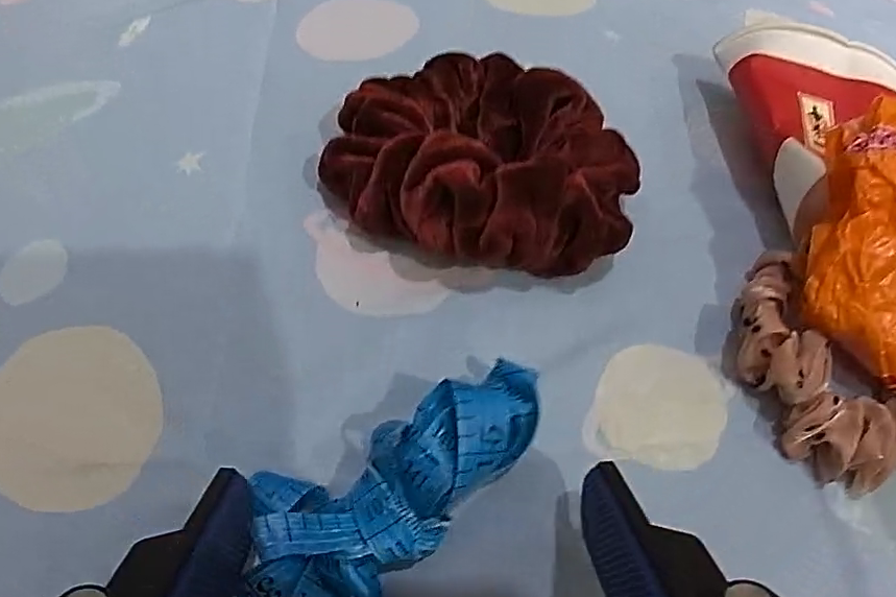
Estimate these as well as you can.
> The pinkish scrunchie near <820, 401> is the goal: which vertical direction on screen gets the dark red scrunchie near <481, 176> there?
down
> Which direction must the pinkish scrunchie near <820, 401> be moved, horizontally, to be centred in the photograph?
left
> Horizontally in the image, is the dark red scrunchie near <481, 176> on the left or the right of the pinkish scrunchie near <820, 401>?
left
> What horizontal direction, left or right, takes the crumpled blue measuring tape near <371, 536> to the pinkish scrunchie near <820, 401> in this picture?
right
